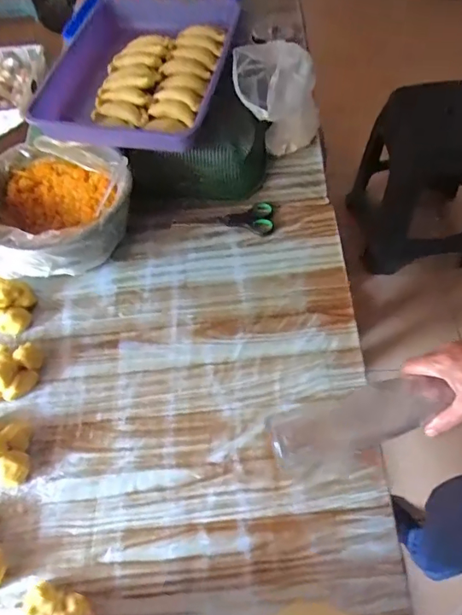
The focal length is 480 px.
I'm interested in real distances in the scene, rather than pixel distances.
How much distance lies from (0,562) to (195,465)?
0.231 meters

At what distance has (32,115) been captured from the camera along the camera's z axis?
71.6 centimetres

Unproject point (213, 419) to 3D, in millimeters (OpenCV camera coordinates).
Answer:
(-22, 142, 608)

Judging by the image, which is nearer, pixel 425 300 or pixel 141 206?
pixel 141 206

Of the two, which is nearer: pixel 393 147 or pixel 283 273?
pixel 283 273

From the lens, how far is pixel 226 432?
59.9cm

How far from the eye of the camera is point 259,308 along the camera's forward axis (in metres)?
0.693

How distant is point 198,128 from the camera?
69.4cm

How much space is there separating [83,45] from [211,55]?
0.697 ft

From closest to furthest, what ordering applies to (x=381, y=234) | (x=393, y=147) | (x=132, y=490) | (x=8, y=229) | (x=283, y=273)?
(x=132, y=490)
(x=8, y=229)
(x=283, y=273)
(x=393, y=147)
(x=381, y=234)

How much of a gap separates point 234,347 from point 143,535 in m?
0.258

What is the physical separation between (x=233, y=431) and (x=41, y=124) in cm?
51.8

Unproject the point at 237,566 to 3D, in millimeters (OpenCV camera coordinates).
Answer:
(7, 281, 515)

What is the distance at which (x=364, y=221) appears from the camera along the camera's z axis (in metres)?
1.744

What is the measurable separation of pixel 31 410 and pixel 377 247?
1458 mm

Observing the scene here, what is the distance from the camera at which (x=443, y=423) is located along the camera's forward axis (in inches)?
19.52

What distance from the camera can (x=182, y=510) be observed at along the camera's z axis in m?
0.552

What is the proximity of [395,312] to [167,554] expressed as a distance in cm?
126.1

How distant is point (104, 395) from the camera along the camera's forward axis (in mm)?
634

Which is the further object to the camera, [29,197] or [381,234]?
[381,234]

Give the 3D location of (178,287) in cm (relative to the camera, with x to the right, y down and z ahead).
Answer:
(-7.9, -3.1, 72.0)

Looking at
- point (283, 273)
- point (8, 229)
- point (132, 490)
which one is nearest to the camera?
point (132, 490)

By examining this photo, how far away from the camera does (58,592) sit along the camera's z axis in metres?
0.501
